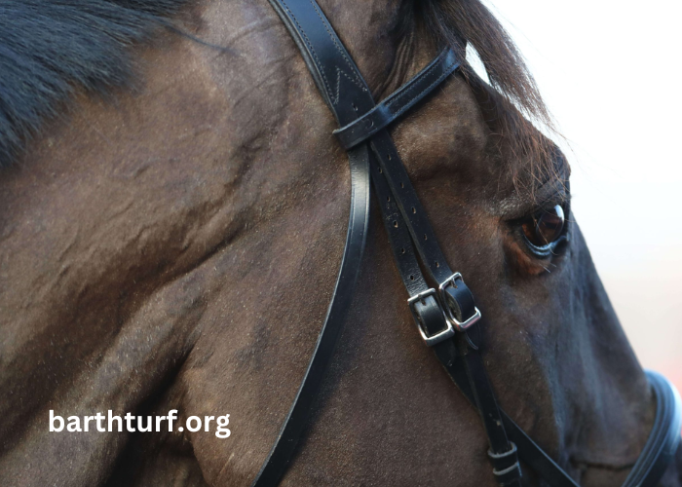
- Can I get the width of the metal buckle near (449,311)? Tell me briefly.
- Somewhere near 2.3 centimetres.
- Tell me how long the metal buckle near (449,311) is, end to end. Answer in a sentence.
- It comes to about 4.1 centimetres.
- Estimate depth: the metal buckle near (449,311). Tell me briefly.
- Approximately 62.2 centimetres.
